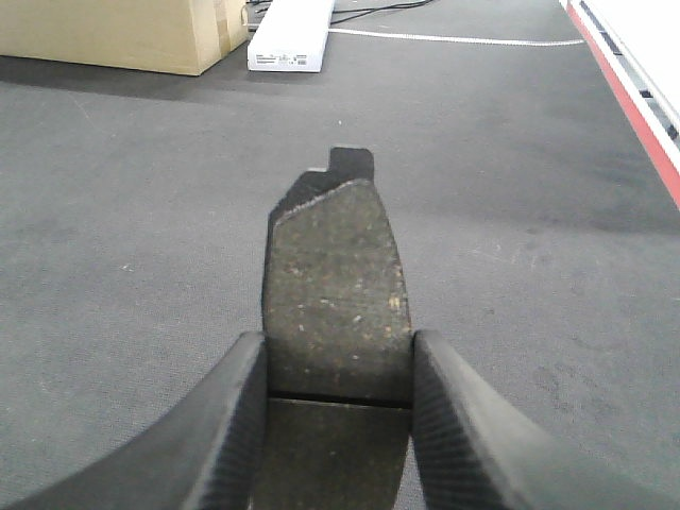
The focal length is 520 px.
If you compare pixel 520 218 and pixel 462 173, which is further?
pixel 462 173

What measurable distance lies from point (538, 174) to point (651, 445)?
1.314 ft

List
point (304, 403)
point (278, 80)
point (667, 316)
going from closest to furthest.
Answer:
point (304, 403)
point (667, 316)
point (278, 80)

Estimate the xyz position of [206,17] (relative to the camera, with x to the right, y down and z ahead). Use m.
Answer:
(-0.246, -0.411, 0.981)

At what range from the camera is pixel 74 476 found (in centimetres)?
6.5

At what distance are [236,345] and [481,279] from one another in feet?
1.515

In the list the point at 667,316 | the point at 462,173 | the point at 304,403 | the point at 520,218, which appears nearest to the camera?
the point at 304,403

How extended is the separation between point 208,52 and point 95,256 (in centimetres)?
58.3

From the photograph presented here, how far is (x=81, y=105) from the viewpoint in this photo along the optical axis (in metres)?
0.888

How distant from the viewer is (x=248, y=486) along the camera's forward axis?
0.095 metres

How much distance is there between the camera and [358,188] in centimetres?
11.7

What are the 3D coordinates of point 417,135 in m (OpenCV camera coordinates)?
(0.119, -0.158, 0.804)

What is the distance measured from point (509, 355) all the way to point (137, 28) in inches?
34.24

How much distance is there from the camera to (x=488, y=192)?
2.213 feet

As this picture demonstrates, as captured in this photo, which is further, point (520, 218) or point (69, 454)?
point (520, 218)

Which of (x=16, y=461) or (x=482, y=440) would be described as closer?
(x=482, y=440)

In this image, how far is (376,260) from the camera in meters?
0.116

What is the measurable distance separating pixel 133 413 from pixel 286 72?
757 mm

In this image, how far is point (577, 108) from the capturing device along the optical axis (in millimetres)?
886

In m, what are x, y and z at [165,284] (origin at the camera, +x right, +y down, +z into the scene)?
(-0.175, 0.046, 0.532)

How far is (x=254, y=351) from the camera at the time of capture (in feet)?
0.341

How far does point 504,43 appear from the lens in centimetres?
115.8

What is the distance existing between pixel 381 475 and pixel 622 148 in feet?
2.590
